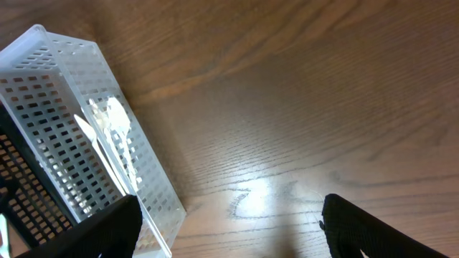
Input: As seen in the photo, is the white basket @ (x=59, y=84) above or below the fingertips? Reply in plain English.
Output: In the photo, the white basket @ (x=59, y=84) is above the fingertips.
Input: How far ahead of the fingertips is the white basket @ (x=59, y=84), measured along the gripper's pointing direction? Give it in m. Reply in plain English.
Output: To be level with the white basket @ (x=59, y=84), the gripper must still advance 0.301 metres.
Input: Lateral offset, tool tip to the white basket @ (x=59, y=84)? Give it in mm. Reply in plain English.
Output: I need to move sideways to line up with the white basket @ (x=59, y=84), and the move is 278 millimetres to the left.
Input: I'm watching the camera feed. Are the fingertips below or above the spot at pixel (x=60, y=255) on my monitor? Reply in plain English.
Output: The fingertips appear above the spot at pixel (x=60, y=255) in the 2D image.
